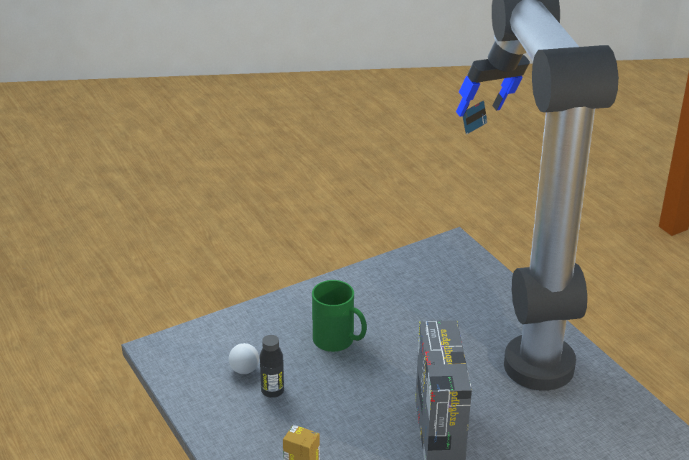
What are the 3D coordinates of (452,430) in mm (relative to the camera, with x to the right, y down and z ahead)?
(178, 331, 1912)

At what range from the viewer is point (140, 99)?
4.422 metres

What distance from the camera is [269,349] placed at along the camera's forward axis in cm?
205.6

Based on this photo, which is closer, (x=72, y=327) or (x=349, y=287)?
(x=349, y=287)

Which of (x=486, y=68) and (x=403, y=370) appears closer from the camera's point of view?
(x=403, y=370)

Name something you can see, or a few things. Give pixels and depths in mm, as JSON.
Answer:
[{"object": "mug", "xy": [334, 316], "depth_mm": 2168}, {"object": "bottle", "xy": [271, 367], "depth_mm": 2072}]

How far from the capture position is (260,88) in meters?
4.496

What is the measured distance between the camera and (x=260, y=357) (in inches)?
81.69

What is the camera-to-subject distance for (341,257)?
11.811 ft

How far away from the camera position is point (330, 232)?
12.172 feet

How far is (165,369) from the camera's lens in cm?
217.6

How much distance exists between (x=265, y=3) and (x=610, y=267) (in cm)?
172.0

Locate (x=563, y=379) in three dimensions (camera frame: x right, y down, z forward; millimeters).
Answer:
(402, 274, 2126)

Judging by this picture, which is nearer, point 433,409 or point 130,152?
point 433,409

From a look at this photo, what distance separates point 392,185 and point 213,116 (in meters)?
0.801

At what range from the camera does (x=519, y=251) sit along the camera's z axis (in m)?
3.628

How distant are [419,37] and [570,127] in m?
2.782

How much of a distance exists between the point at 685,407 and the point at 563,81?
1.555 metres
